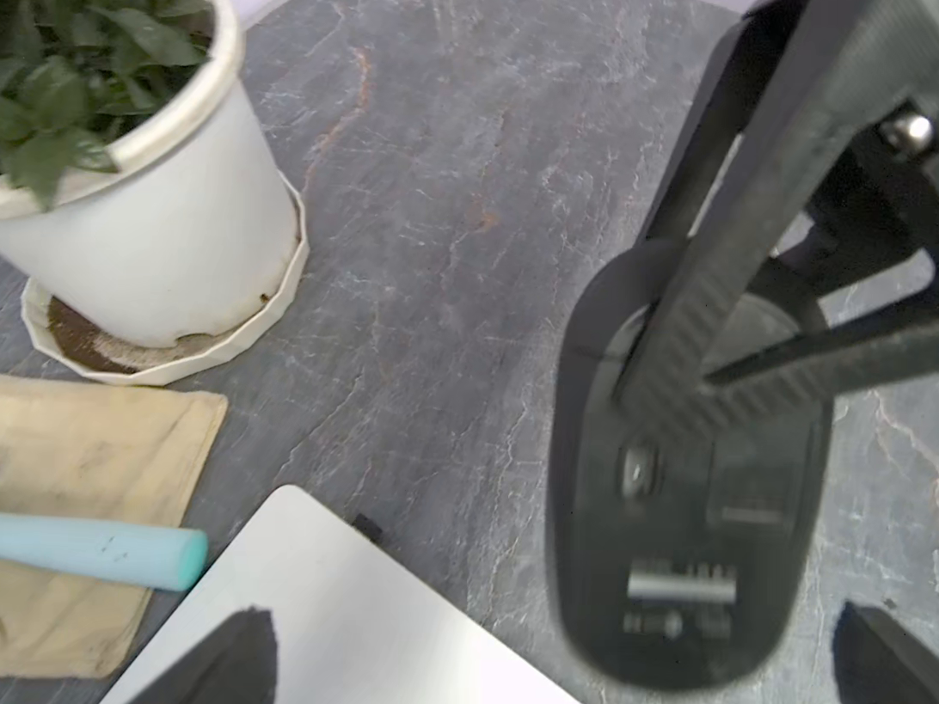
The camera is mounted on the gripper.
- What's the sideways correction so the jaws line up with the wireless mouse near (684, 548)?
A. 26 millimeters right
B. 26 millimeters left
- A.
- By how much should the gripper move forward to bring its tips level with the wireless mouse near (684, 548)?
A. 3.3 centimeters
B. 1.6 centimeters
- B.
